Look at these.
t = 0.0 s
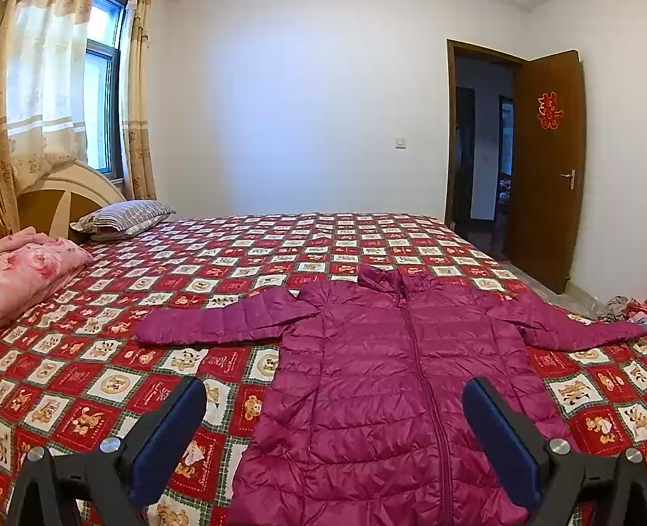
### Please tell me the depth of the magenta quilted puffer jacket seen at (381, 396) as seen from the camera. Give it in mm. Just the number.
346

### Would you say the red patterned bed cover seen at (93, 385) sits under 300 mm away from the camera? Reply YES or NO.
NO.

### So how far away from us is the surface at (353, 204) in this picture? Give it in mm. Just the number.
2361

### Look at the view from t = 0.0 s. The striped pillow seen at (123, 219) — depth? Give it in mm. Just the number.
1275

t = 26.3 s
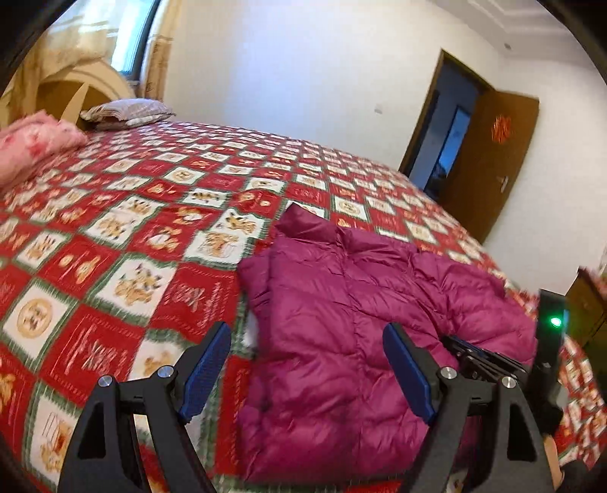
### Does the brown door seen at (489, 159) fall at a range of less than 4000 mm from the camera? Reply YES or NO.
YES.

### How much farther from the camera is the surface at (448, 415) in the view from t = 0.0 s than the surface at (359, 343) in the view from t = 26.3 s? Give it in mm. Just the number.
138

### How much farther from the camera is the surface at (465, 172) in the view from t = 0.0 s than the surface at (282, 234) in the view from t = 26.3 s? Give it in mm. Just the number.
3309

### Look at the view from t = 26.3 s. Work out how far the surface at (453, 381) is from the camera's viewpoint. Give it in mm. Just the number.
62

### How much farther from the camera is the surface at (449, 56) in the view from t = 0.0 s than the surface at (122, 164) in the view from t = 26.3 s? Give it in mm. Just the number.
1578

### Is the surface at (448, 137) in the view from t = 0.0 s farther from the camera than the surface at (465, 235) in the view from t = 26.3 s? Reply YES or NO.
YES.

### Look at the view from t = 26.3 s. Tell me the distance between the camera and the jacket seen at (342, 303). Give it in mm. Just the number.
179

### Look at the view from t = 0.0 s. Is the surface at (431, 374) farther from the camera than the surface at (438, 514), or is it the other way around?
surface at (431, 374)

